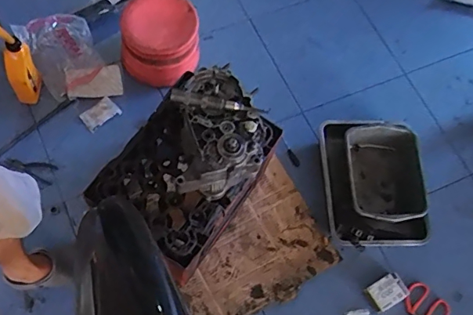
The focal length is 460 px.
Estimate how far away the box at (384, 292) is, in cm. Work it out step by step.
Edge pixels: (372, 303), (403, 282)
Real size ≈ 10.6 cm
Size in pixels = √((403 - 372)² + (303 - 282)²) = 37 px
Depth = focal length · real size / size in pixels = 460 · 10.6 / 37 = 131.8 cm
